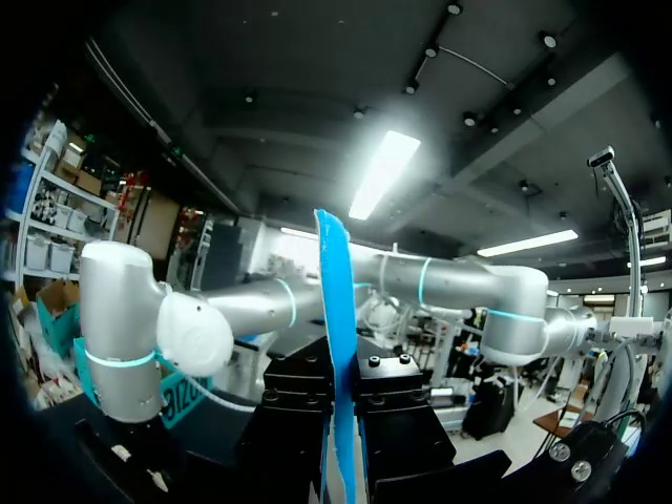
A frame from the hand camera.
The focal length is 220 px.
the spot at pixel (476, 248) distance from viewpoint = 13.1 ft
sensor-to-spot at pixel (329, 158) distance = 9.1 ft
the spot at pixel (271, 87) z distance from camera = 5.8 ft
the spot at pixel (198, 122) range from camera = 7.0 ft
measured depth of the spot at pixel (498, 207) = 7.8 ft
the spot at pixel (446, 244) rearward offset from the spot at pixel (376, 122) = 7.4 ft
the spot at pixel (329, 158)–the spot at pixel (271, 87) distance = 4.1 ft
